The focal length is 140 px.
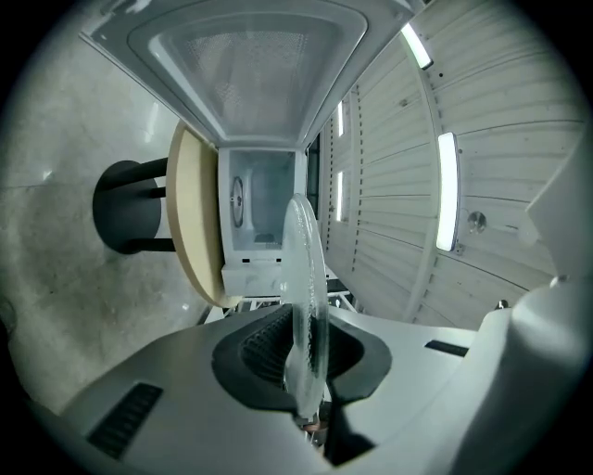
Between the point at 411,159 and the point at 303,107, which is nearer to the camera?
the point at 303,107

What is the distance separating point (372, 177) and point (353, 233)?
147.0cm

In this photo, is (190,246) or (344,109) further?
(344,109)

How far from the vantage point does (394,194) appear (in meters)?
2.209

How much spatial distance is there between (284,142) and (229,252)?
347 mm

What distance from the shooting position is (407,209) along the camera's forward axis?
195.2 centimetres

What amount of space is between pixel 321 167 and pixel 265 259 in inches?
214.15

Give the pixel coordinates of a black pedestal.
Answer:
(130,205)

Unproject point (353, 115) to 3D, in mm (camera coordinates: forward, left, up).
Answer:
(2879, -1505, 3242)

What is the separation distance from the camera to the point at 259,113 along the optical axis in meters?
0.206

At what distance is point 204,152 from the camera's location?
27.5 cm

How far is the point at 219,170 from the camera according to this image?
32.8cm

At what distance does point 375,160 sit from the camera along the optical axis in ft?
8.468

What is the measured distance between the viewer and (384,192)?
2439 mm

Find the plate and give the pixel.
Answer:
[305,298]

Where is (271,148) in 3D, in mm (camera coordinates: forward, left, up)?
(355, 73, 250)

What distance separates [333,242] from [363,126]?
11.962 feet

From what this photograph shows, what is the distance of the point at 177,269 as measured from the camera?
1139mm

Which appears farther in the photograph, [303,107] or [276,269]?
[276,269]
